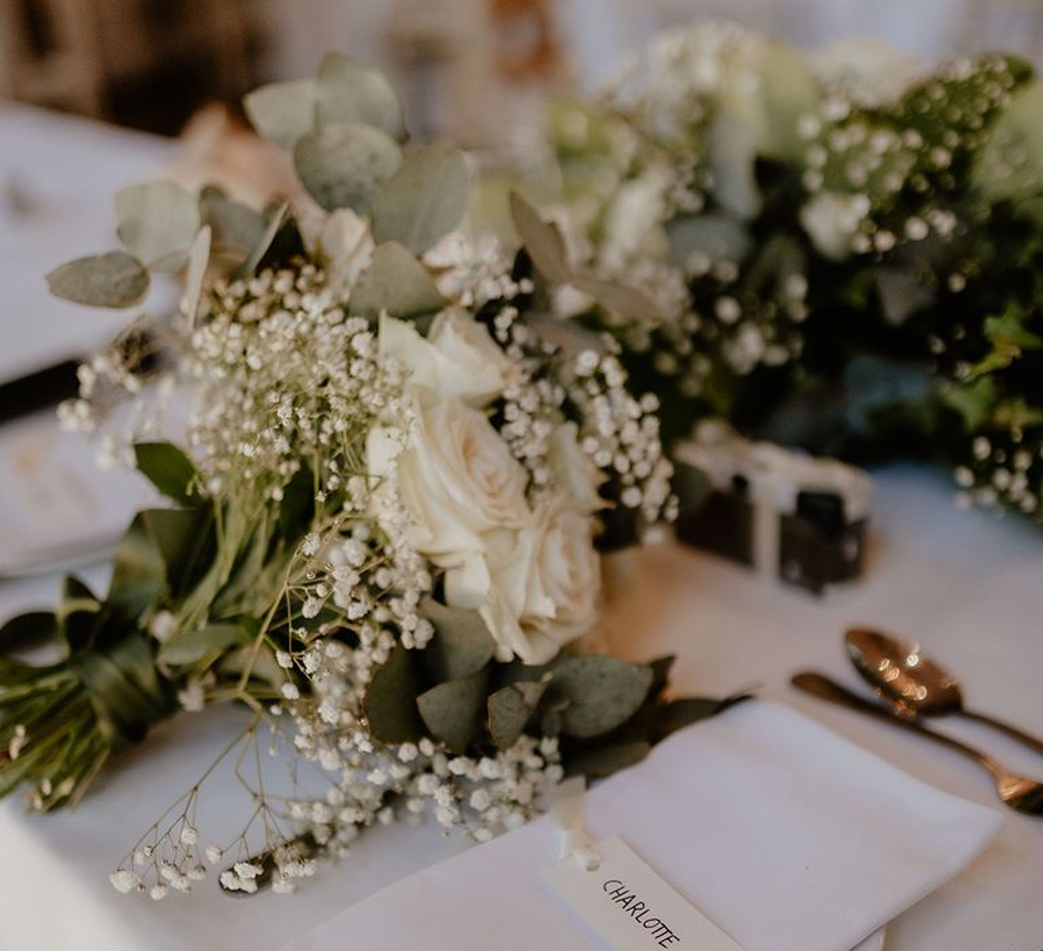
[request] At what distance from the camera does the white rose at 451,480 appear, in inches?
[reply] 25.8 in
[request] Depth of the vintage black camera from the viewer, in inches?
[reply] 33.4 in
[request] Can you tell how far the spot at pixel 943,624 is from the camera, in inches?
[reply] 32.1 in
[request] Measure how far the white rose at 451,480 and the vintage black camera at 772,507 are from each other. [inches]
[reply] 9.8 in
